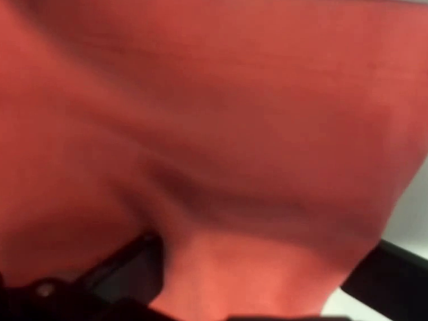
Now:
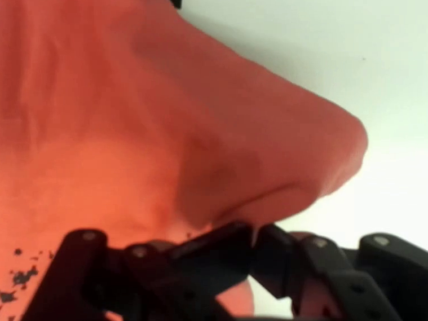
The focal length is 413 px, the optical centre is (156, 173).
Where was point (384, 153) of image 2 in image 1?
out of view
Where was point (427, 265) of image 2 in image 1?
on the gripper
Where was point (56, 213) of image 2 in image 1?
out of view
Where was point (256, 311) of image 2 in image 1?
on the gripper
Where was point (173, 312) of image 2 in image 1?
on the gripper
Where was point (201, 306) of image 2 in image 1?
on the gripper
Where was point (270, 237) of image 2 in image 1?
on the gripper
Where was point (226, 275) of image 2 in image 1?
on the gripper
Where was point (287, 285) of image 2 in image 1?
on the gripper
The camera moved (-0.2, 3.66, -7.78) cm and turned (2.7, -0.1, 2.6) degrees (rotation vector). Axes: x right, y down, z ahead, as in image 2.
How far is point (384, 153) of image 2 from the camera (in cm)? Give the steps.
Match in image 1: out of view, so can't triangulate
Depth: about 22.3 cm
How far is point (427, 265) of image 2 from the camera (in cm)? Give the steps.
Match in image 1: it moves with the camera, so can't triangulate
Depth: about 11.2 cm
